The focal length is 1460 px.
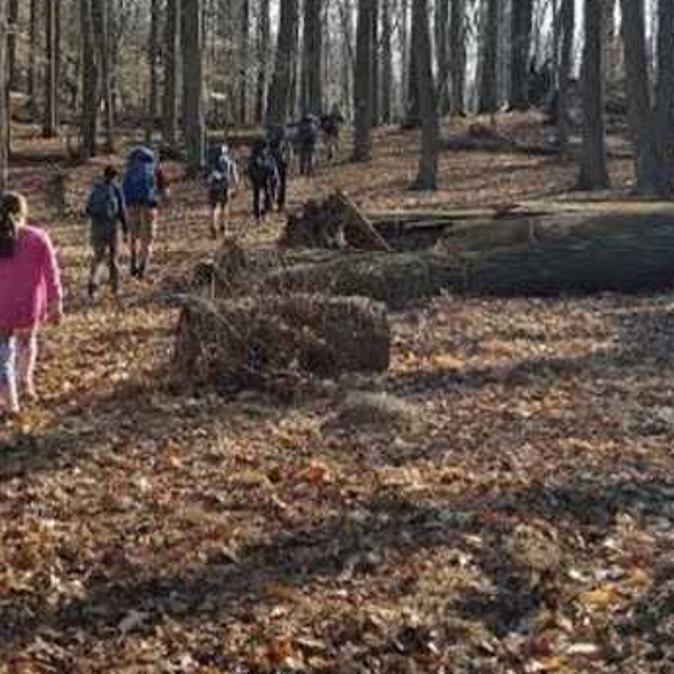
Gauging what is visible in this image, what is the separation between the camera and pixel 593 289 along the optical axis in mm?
16017

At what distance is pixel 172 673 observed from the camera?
582 cm

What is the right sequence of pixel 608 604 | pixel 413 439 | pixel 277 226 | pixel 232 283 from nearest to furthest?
pixel 608 604
pixel 413 439
pixel 232 283
pixel 277 226

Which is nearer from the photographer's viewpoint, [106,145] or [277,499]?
[277,499]

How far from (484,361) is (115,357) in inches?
122

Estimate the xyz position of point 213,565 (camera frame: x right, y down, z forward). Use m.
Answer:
(-0.60, 1.10, 7.06)

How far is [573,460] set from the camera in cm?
911

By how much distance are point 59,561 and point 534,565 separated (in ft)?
7.53

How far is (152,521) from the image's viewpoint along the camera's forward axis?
306 inches

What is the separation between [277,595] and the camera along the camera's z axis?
22.0ft

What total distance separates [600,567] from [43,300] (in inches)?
182

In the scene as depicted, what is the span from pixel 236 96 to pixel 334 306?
4385 centimetres

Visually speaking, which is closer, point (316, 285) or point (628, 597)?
point (628, 597)

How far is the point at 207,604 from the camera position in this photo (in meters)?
6.56

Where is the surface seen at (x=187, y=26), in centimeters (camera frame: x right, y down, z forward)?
(-294, -614, 2840)

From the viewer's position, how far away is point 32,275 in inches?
393

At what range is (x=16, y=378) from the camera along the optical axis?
10.6 metres

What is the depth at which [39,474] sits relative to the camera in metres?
8.74

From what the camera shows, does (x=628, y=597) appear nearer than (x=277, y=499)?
Yes

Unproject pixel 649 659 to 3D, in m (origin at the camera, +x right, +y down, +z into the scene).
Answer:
(1.27, 1.31, 6.11)

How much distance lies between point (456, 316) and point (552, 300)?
5.20 feet

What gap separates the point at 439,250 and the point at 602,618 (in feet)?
31.8

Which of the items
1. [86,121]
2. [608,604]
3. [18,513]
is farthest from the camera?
[86,121]
